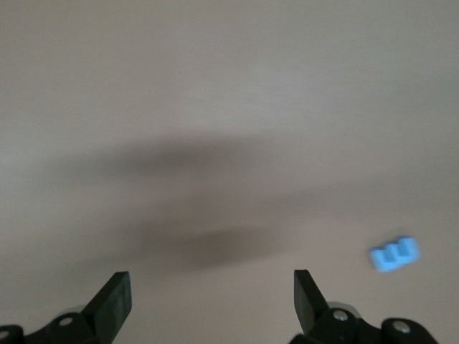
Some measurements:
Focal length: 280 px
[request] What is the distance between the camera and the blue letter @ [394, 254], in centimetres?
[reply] Maybe 26.0 cm.
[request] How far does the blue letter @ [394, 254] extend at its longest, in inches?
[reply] 1.8 in end to end.
